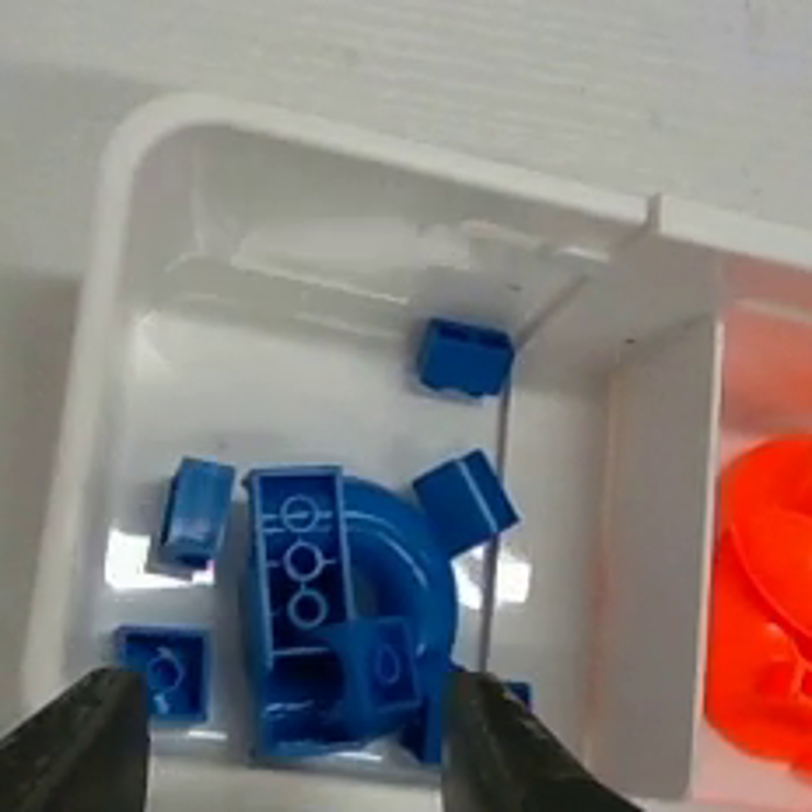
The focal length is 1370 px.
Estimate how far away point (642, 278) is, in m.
0.223
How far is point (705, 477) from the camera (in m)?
0.226
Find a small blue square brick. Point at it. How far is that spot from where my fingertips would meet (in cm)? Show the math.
Where the fingertips would meet: at (312, 701), depth ≈ 14.9 cm
Small blue square brick: at (166, 645), depth ≈ 23.1 cm
Ahead = object depth - fingertip depth = 23.1 - 14.9 = 8.2 cm
Right of the fingertips ≈ -2.8 cm
Down from the fingertips ≈ 0.0 cm
Distance = √(ahead² + right² + down²) = √(8.2² + (-2.8)² + 0.0²) = 8.7 cm
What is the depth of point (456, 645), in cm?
25.1
